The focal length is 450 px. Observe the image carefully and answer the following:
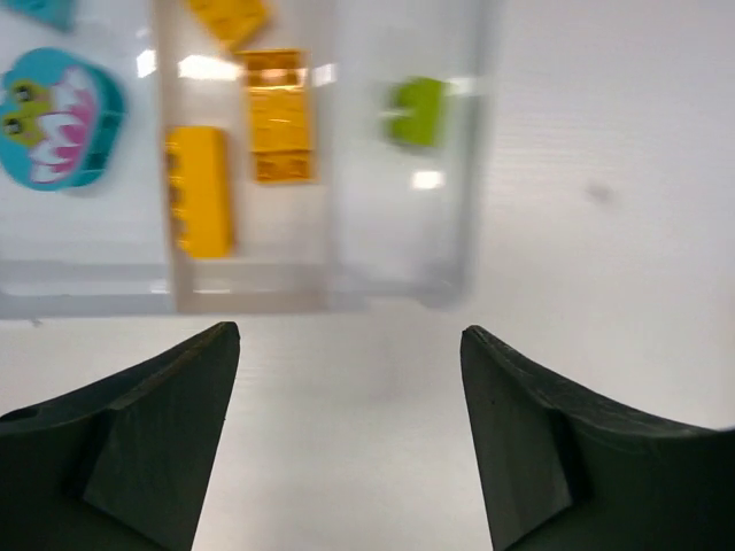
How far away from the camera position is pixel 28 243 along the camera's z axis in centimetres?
23.6

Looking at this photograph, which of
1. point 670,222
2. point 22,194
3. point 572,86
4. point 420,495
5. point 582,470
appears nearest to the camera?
point 582,470

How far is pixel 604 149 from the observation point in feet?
0.879

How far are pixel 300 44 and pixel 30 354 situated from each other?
9.06 inches

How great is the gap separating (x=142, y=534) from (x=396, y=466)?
24.7cm

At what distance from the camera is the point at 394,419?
30.1 cm

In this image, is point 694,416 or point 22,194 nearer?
point 22,194

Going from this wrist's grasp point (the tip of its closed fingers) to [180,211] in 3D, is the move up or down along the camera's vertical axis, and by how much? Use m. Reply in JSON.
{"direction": "up", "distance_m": 0.051}

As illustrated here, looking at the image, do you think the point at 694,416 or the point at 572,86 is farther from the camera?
the point at 694,416

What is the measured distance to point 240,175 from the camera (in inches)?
9.47

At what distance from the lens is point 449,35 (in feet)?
0.774

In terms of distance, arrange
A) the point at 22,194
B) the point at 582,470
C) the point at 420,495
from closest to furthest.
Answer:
1. the point at 582,470
2. the point at 22,194
3. the point at 420,495

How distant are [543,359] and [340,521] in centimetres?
18.3

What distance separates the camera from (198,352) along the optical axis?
0.115m

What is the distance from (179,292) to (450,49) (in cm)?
20.0

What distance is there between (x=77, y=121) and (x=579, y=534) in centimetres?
23.0

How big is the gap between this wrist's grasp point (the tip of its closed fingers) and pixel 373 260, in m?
0.120

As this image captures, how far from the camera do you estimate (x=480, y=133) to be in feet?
0.835

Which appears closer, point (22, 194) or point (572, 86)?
point (22, 194)

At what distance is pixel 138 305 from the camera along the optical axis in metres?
0.255

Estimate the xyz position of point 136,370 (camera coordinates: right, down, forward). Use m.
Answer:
(-0.051, 0.020, 0.101)

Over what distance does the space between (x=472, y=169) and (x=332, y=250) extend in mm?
94

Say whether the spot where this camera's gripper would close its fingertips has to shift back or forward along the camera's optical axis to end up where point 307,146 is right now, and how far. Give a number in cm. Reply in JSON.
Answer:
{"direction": "forward", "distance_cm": 7.3}

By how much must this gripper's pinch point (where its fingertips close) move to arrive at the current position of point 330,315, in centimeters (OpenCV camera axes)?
(-1.4, 0.3, 12.5)

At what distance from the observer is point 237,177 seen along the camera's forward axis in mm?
241

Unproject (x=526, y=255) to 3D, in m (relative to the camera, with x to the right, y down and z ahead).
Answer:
(0.102, -0.017, 0.280)

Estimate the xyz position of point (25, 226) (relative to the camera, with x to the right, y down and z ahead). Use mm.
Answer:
(-177, -29, 233)
